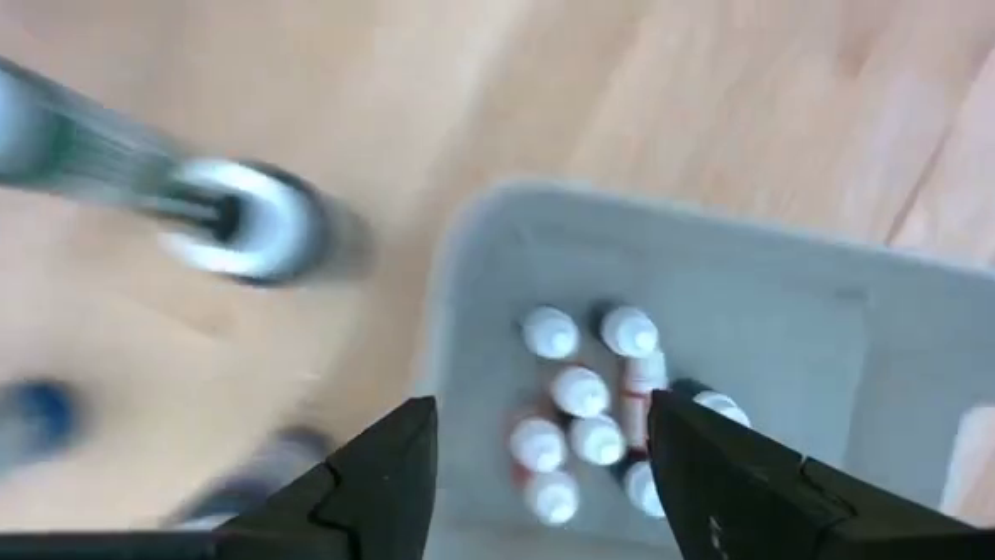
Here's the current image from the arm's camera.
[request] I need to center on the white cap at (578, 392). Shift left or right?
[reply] right
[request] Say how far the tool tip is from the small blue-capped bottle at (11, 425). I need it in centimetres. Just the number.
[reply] 20.0
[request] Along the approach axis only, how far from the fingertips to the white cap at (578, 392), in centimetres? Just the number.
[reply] 7.7
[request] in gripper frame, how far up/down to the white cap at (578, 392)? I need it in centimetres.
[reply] down by 3.8
